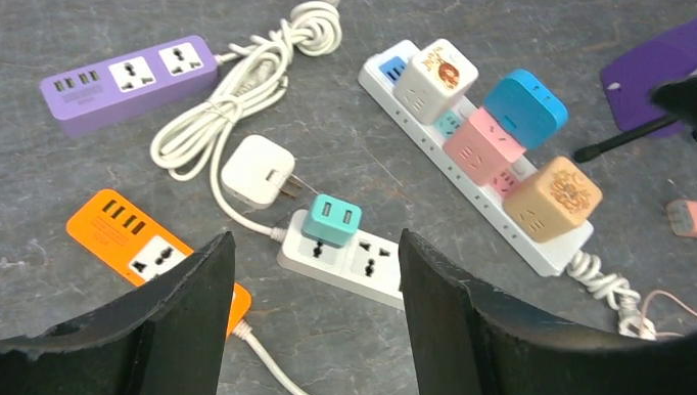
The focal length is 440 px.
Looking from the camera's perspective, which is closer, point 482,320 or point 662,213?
point 482,320

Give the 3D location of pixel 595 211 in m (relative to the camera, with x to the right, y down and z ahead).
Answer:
(0.291, 0.016, 0.538)

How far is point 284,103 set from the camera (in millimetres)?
477

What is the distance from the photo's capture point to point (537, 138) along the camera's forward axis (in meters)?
0.400

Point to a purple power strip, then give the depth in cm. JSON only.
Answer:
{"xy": [129, 85], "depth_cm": 40.1}

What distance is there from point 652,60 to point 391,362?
503 millimetres

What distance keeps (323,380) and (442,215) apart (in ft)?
0.677

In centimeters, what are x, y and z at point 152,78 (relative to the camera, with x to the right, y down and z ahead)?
(-18.8, -11.4, 41.1)

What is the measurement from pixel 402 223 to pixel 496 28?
34.5 cm

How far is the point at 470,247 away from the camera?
47.0cm

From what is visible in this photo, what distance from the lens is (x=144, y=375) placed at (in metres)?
0.069

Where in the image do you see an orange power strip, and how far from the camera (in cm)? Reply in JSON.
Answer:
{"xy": [144, 250], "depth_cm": 34.8}

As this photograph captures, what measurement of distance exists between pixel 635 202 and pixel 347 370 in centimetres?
41.9

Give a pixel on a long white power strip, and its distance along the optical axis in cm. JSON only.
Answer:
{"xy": [547, 254], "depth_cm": 45.6}

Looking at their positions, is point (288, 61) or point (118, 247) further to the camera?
point (288, 61)

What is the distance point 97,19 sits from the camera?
0.454m

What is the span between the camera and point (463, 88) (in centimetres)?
43.9

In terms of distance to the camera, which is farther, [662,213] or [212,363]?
[662,213]

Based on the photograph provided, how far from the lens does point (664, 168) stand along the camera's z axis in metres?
0.601

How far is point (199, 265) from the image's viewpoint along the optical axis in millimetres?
108
